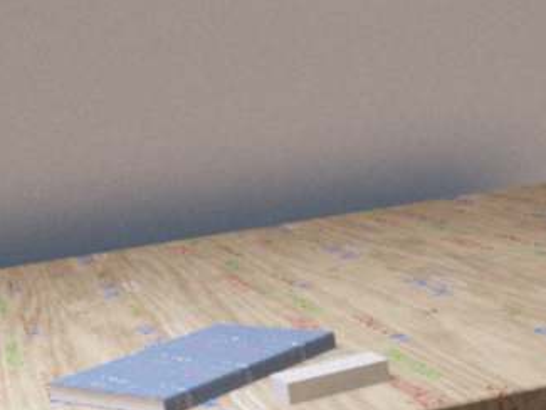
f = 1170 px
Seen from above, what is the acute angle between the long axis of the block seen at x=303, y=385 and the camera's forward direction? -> 68 degrees
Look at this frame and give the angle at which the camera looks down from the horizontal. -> 7 degrees
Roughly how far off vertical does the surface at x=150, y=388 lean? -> 88 degrees
